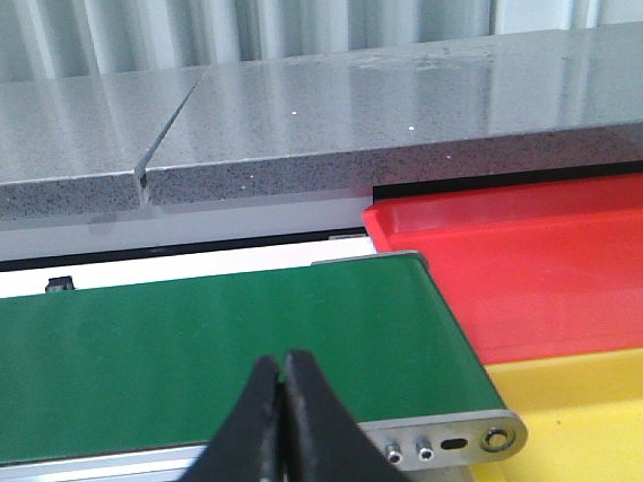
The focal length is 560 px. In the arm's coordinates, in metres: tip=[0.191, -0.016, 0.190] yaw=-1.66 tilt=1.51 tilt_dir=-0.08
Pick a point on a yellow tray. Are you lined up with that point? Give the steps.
Yellow tray: pixel (576, 475)
Going straight down, the gripper lands: below the image
Error right in the image: about 0.139 m
Error up in the image: about 0.129 m
Image right, in the arm's axes = (cos(yaw), sin(yaw)) = (cos(-1.66), sin(-1.66)) = (-0.089, -0.996)
Image up, in the arm's axes = (-sin(yaw), cos(yaw)) = (0.996, -0.089)
Move = error right * image right + error up * image up = 0.139 * (-0.089, -0.996) + 0.129 * (0.996, -0.089) = (0.116, -0.150) m
Target = tip + move = (0.191, -0.016) + (0.116, -0.150) = (0.307, -0.166) m
Distance to move = sqrt(0.116^2 + (-0.150)^2) = 0.190 m
Lined up (within 0.02 m)? 0.190 >= 0.02, so no
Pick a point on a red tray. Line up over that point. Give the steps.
Red tray: pixel (536, 264)
Going straight down, the gripper lands: below the image
Error right in the image: about 0.205 m
Error up in the image: about 0.346 m
Image right, in the arm's axes = (cos(yaw), sin(yaw)) = (cos(-1.66), sin(-1.66)) = (-0.089, -0.996)
Image up, in the arm's axes = (-sin(yaw), cos(yaw)) = (0.996, -0.089)
Move = error right * image right + error up * image up = 0.205 * (-0.089, -0.996) + 0.346 * (0.996, -0.089) = (0.326, -0.235) m
Target = tip + move = (0.191, -0.016) + (0.326, -0.235) = (0.517, -0.251) m
Distance to move = sqrt(0.326^2 + (-0.235)^2) = 0.402 m
Lined up to begin with (within 0.02 m)? 0.402 >= 0.02, so no
